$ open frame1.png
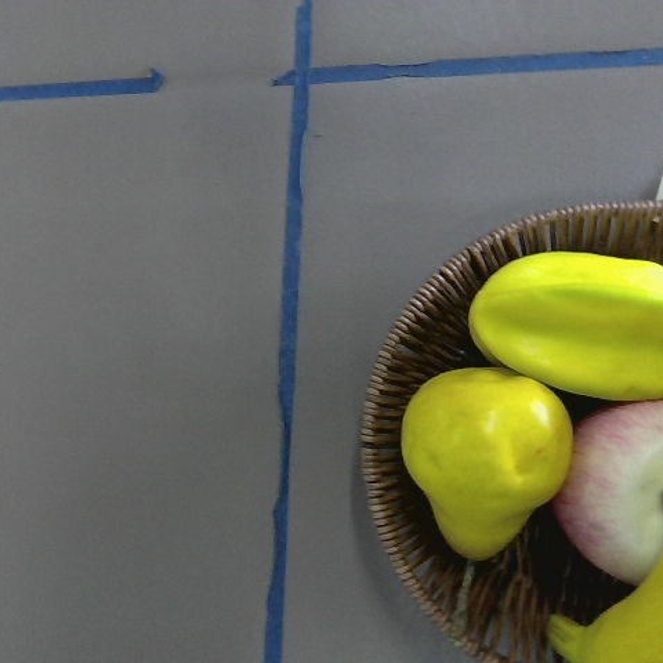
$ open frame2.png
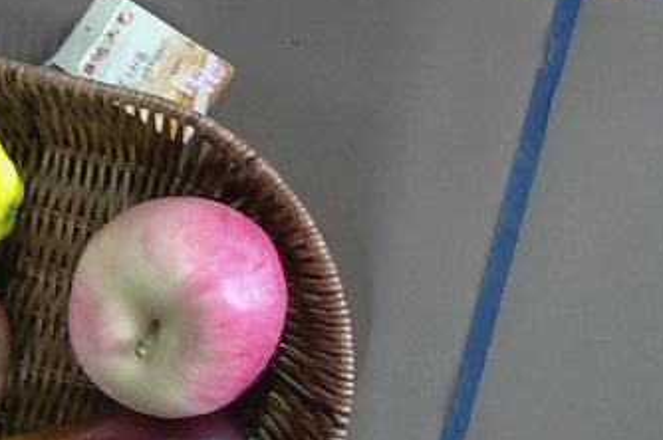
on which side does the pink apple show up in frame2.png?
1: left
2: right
1
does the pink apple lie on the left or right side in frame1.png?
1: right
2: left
1
